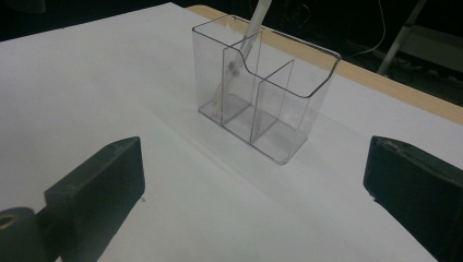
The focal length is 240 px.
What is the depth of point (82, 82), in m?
0.325
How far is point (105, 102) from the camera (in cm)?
29.8
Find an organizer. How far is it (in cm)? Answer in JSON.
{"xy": [261, 87], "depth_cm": 20.0}
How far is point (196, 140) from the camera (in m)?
0.261
